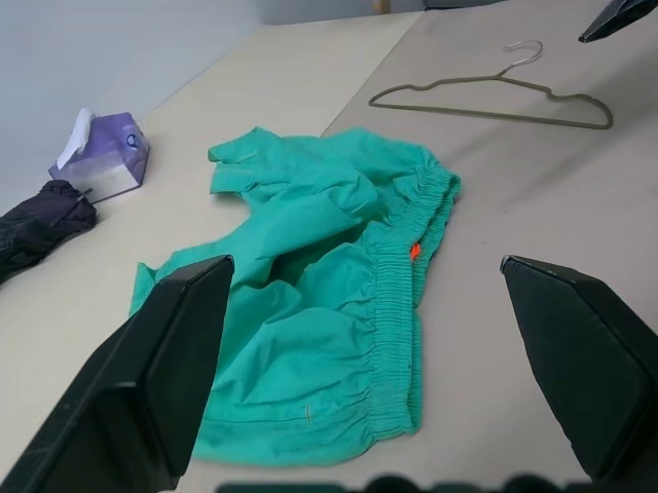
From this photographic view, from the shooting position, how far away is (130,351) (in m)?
0.06

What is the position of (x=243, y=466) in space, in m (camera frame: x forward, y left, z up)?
(0.244, 0.049, -0.135)

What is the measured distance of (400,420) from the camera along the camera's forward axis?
0.736ft

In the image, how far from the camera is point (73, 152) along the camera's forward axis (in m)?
0.50

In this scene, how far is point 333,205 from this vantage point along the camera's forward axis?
31.1 centimetres

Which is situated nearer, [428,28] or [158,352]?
[158,352]

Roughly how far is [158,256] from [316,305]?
207 mm

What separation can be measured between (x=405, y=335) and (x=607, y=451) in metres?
0.20

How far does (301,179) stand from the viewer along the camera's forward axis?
352 millimetres

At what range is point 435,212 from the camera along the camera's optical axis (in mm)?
332

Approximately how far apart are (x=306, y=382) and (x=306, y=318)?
40 mm

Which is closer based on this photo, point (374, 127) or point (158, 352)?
point (158, 352)

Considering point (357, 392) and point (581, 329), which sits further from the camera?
point (357, 392)

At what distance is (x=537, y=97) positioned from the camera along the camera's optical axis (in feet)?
1.43

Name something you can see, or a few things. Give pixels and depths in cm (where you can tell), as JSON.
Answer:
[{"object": "orange-red tag", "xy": [416, 252], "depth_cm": 30.2}, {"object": "hanger", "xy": [494, 98]}]

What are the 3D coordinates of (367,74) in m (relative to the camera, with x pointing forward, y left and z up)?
(0.601, -0.065, 0.254)

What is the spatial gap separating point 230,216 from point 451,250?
240 mm

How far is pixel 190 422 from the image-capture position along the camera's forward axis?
0.07 metres
